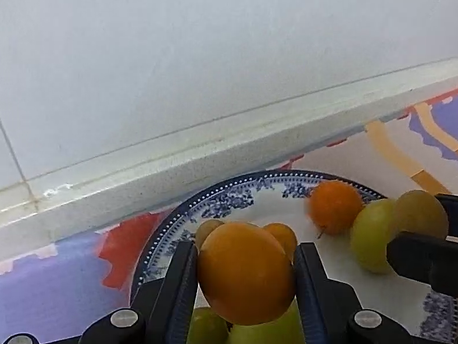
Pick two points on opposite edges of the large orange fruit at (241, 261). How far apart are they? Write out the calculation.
True span ≈ 3.5 cm
Edge pixels: (232, 222), (257, 324)
Span in the image = √((257 - 232)² + (324 - 222)²) = 105 px
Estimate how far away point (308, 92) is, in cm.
31.8
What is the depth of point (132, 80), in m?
0.228
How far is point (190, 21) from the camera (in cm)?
22.4
